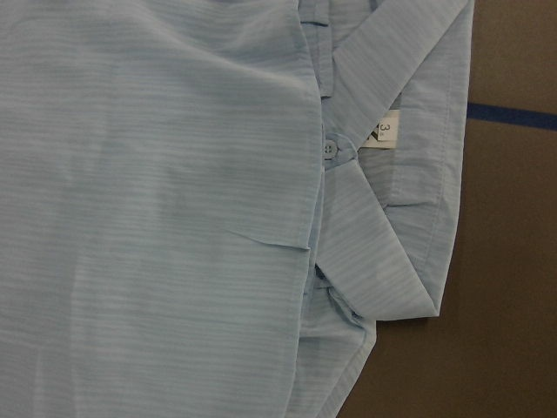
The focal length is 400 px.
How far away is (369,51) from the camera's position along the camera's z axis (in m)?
0.257

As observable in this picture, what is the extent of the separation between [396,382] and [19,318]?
260 millimetres

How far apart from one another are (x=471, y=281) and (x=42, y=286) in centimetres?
28.7

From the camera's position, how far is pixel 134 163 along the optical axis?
28.0 cm

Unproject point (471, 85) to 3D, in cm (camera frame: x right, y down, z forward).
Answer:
(12.1, -7.7, 25.3)

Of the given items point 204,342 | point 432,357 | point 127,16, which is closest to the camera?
point 432,357

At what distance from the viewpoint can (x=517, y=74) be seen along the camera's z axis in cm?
24.9

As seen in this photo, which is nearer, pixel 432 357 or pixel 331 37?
pixel 432 357

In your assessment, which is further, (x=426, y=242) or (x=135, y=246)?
(x=135, y=246)

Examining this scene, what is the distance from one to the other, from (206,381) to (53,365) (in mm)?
110

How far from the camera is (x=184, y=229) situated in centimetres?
27.3

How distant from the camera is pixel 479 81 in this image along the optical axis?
0.828 feet

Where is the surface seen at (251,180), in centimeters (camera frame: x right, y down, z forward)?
(-1.9, -1.8, 26.8)

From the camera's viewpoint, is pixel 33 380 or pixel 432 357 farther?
pixel 33 380

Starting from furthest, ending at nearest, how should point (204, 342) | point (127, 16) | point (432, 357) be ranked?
point (127, 16) → point (204, 342) → point (432, 357)

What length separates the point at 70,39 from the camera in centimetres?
29.4

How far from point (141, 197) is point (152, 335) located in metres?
0.094

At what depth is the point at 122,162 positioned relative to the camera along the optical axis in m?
0.281

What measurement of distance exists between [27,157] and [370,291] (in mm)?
260

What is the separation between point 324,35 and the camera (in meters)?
0.267

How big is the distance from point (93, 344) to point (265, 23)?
24.8 centimetres

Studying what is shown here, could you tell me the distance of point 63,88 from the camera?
292mm

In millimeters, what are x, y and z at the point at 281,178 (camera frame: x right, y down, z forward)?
(1, -19, 265)
